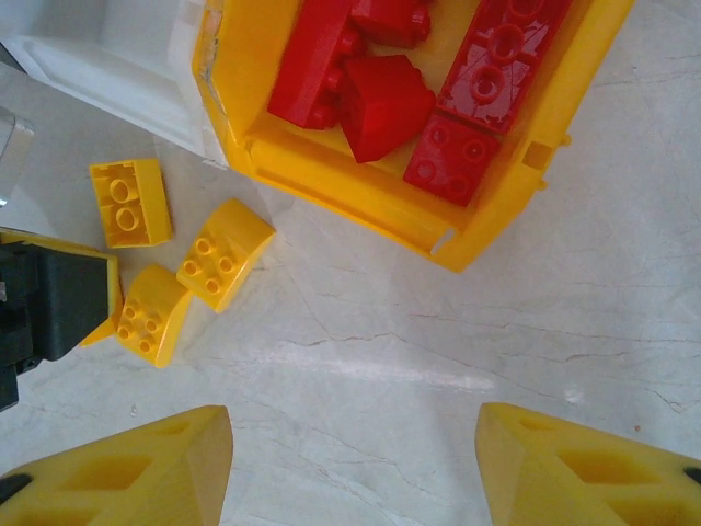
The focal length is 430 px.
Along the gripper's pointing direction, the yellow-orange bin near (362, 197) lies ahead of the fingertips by 110 mm.
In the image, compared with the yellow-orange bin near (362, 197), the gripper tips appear lower.
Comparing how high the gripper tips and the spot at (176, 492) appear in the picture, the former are higher.
